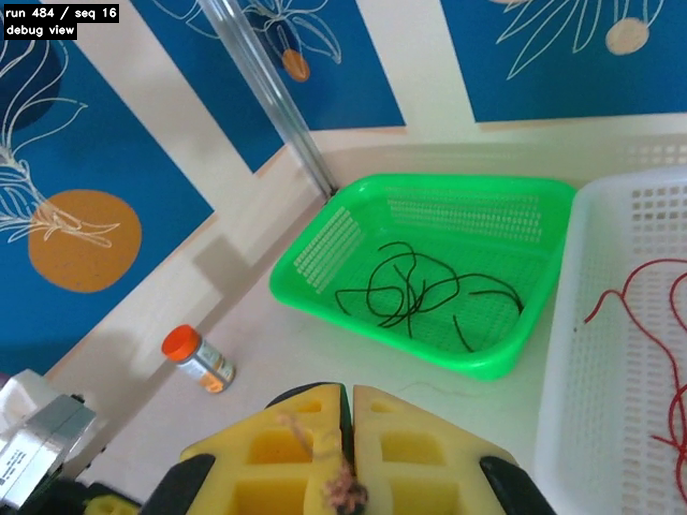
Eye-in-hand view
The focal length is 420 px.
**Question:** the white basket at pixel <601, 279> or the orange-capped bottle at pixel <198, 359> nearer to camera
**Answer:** The white basket, it seems.

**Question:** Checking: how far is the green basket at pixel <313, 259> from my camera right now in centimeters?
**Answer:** 65.3 cm from the camera.

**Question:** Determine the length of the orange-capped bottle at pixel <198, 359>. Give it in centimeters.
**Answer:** Estimated 11.7 cm.

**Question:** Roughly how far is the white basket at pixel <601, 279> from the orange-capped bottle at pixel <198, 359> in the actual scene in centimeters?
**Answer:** roughly 50.6 cm

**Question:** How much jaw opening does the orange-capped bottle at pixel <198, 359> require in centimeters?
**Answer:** I'd say 4.9 cm.

